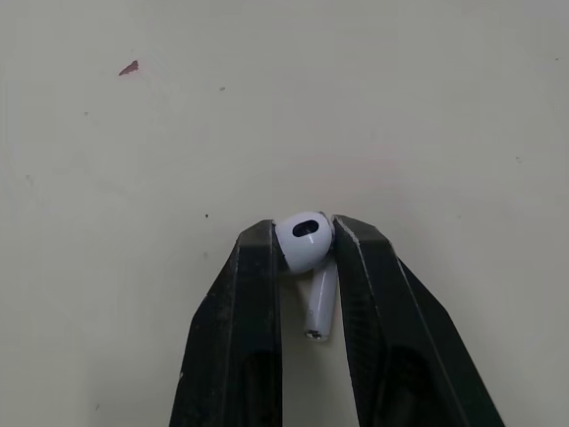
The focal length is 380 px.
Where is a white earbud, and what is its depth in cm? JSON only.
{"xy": [306, 234], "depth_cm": 9.2}
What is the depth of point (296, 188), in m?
0.107
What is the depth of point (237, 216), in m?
0.104
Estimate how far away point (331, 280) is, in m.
0.094
